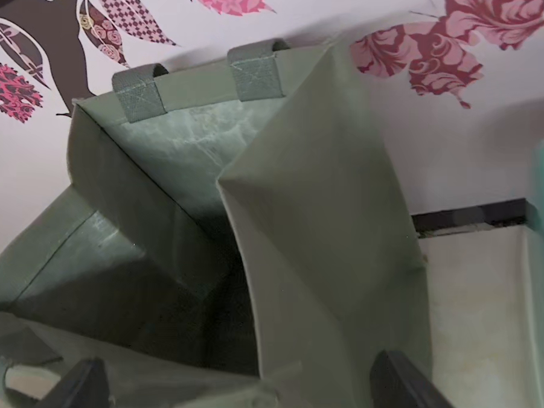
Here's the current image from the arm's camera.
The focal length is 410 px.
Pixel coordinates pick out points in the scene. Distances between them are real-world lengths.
Straight-line distance, the point at <499, 396> to the point at <410, 98>: 0.252 m.
From the lens, the point at <153, 17> is about 0.350 m away.
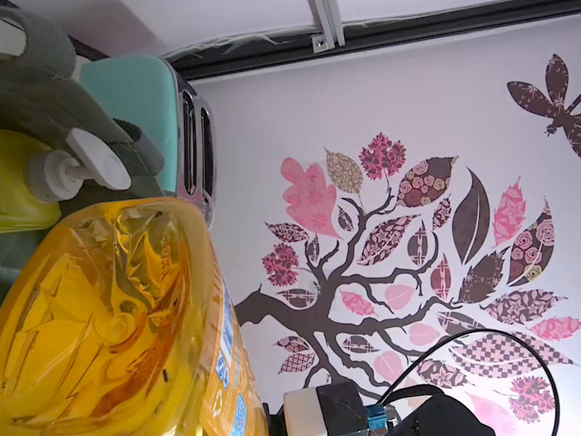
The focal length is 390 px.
Straight-line distance, the point at <404, 90> to the point at <309, 322>: 0.472 m.
From the lens, the point at <392, 373> is about 0.781 m away.
